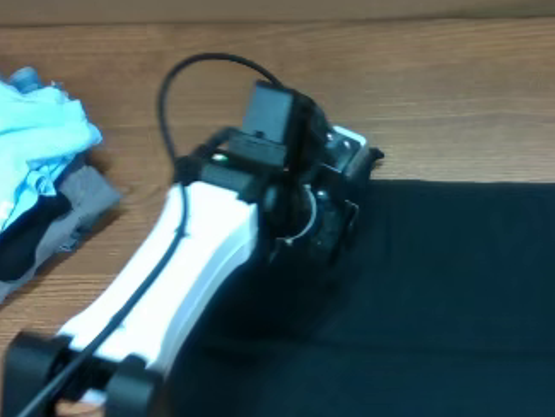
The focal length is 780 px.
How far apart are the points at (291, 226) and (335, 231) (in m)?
0.05
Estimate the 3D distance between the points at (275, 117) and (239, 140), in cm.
3.7
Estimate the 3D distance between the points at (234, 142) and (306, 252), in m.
0.15
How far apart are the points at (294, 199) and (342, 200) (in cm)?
6.6
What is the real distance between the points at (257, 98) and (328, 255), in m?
0.17
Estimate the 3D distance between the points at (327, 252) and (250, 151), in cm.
14.4
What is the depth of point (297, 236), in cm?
75.6
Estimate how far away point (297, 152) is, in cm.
69.0
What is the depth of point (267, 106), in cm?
65.7
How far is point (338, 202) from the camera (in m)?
0.76
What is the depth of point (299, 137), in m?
0.69
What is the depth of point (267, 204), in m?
0.61
